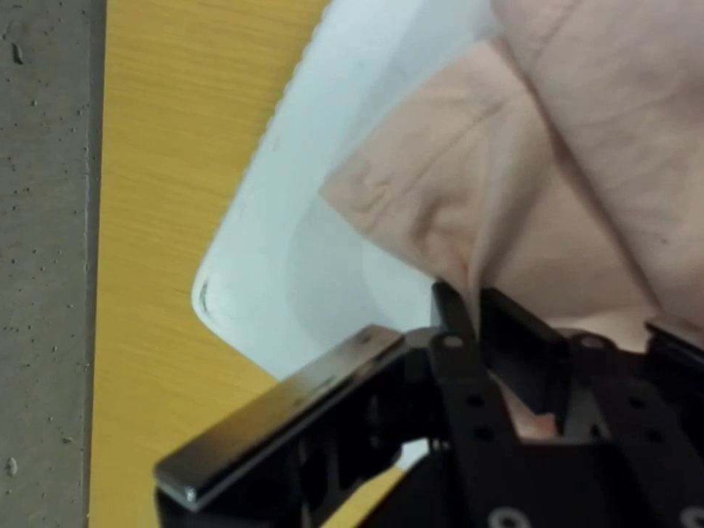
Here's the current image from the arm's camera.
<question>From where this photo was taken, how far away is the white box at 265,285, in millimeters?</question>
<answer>Around 183mm.</answer>
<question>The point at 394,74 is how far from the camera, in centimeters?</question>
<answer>Somewhere near 15.3cm.</answer>
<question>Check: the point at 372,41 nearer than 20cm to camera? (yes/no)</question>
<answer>Yes.</answer>
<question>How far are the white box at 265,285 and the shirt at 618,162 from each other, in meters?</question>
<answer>Close to 0.114m.</answer>
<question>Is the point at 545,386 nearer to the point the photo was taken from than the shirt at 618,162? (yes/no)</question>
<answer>Yes.</answer>
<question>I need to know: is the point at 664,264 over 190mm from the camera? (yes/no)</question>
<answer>No.</answer>
